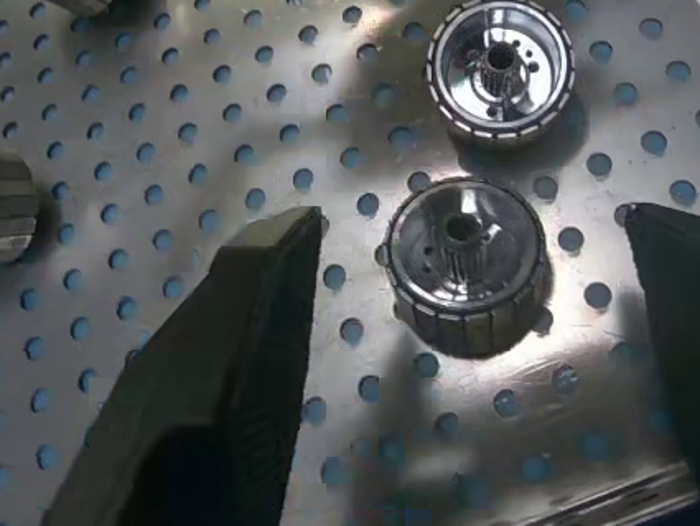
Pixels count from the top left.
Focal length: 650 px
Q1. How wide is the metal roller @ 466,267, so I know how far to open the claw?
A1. 36mm

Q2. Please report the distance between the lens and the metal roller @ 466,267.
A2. 149mm

